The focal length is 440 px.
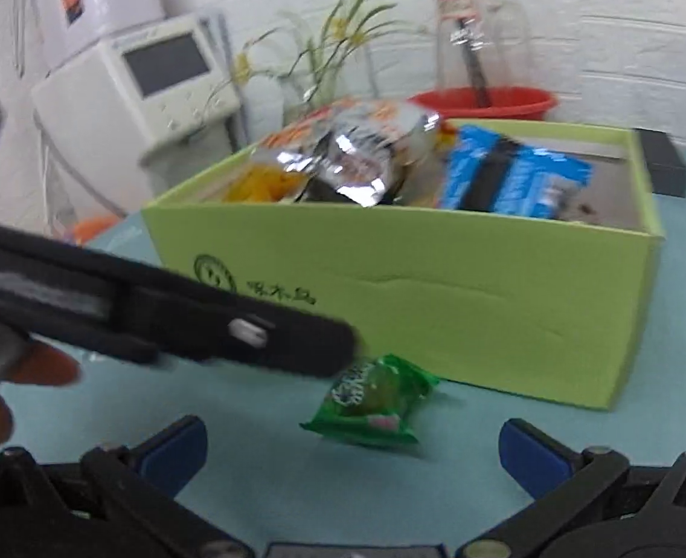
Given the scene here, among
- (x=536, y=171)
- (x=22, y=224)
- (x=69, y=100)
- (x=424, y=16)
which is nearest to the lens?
(x=536, y=171)

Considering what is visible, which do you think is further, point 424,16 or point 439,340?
point 424,16

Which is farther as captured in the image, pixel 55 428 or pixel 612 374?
pixel 55 428

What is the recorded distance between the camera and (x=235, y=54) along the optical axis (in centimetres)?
77.2

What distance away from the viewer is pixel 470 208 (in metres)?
0.19

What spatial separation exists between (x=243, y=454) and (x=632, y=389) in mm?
193

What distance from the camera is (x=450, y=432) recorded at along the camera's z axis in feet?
0.62

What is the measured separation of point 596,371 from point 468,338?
0.201ft

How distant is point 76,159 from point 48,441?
2.570 feet

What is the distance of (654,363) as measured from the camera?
0.19 m

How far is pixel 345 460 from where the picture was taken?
0.618 feet

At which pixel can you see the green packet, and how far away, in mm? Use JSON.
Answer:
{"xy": [374, 403], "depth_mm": 176}

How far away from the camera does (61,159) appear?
2.801 ft

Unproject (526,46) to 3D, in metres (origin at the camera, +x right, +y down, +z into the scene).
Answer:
(0.211, -0.277, 0.448)

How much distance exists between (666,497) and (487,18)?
0.54 metres

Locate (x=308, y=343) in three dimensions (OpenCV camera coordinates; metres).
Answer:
(-0.009, 0.017, 0.120)

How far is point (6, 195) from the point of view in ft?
2.87

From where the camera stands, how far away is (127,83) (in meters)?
0.63
